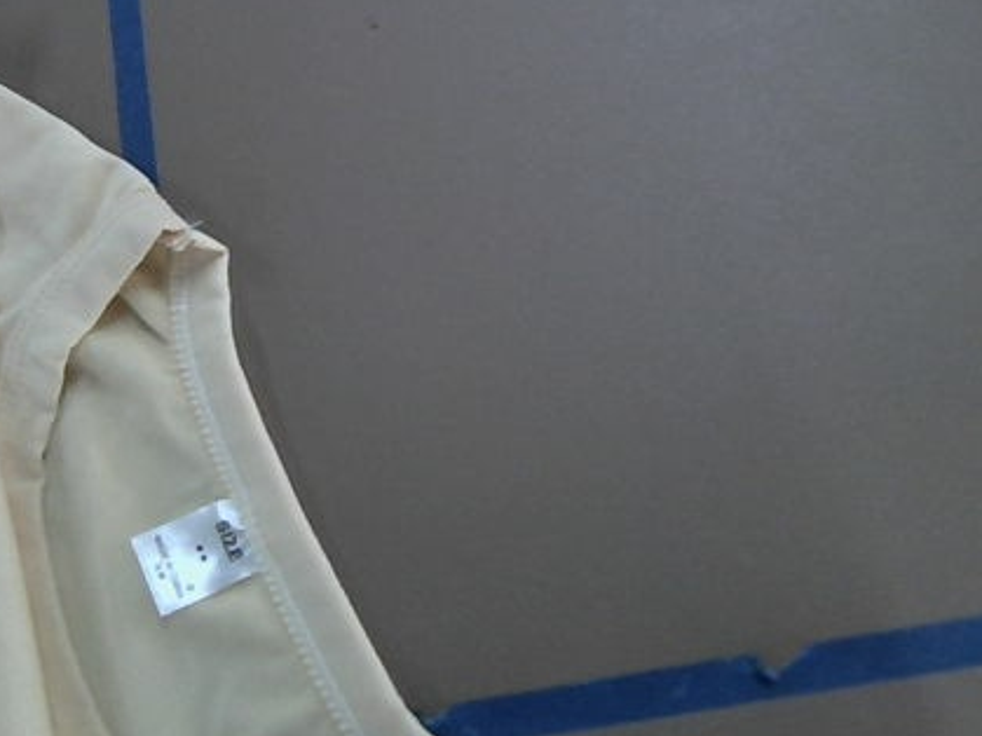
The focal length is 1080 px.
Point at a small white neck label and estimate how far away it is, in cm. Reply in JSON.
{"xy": [200, 554], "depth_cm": 26.6}
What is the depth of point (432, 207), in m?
0.289
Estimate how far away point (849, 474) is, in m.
0.245
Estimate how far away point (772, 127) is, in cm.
27.6
